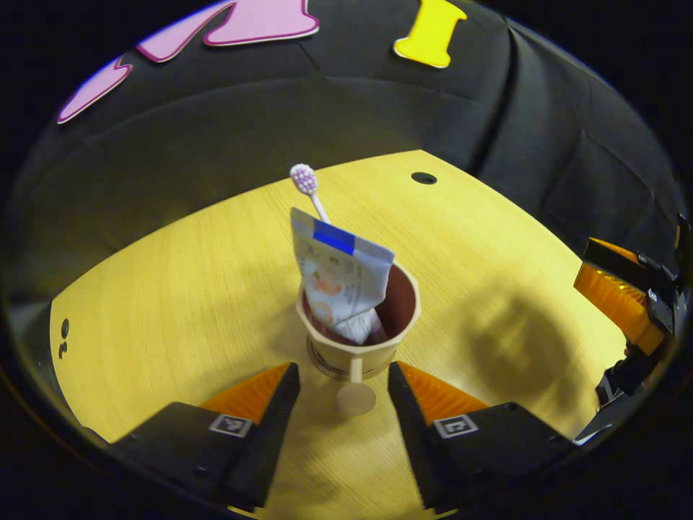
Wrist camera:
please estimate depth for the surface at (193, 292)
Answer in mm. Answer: Roughly 247 mm.
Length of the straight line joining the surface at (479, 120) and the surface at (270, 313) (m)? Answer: Roughly 0.721 m.
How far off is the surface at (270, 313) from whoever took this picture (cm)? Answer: Roughly 23.8 cm.
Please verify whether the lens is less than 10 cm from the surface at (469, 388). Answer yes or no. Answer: No.
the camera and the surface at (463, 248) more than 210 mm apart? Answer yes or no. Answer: Yes.
